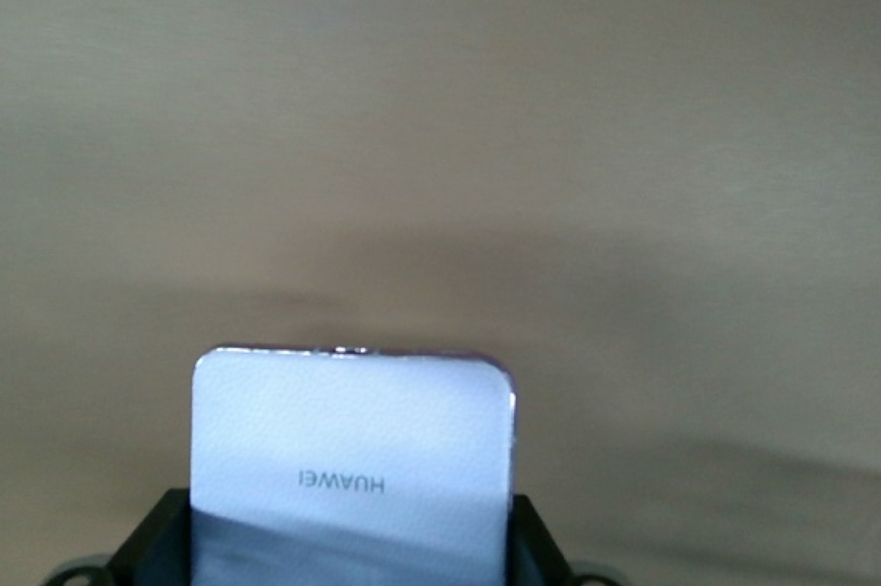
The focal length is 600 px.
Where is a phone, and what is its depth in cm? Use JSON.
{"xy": [350, 467], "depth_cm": 13.6}
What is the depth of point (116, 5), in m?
0.191
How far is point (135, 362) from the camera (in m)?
0.215
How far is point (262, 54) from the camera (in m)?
0.195
